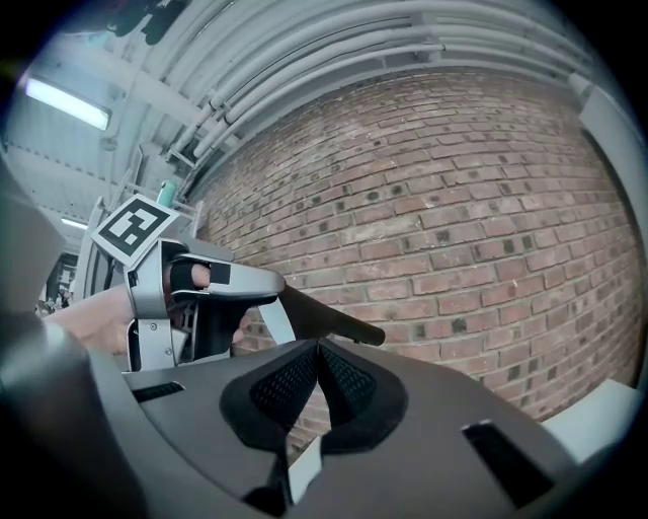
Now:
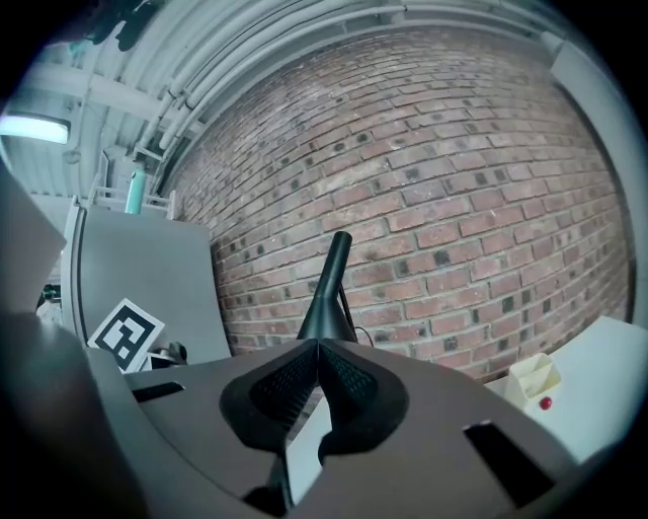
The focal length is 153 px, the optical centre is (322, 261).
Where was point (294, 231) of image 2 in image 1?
[316, 274]
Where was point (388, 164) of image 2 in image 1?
[420, 223]
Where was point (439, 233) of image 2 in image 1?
[461, 301]
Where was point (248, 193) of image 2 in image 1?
[275, 224]
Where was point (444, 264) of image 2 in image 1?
[461, 332]
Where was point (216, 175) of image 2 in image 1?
[245, 197]
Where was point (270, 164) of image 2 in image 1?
[301, 200]
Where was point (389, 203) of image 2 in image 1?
[416, 264]
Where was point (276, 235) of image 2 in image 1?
[298, 274]
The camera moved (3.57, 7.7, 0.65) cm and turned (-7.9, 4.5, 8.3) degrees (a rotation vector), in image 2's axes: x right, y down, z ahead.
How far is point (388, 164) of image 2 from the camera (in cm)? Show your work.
Match in image 1: (420, 223)
Lens distortion: too large to triangulate
Depth by eye ≈ 36.9 cm
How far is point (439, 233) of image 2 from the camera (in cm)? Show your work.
Match in image 1: (461, 301)
Lens distortion: too large to triangulate
Depth by eye ≈ 32.5 cm
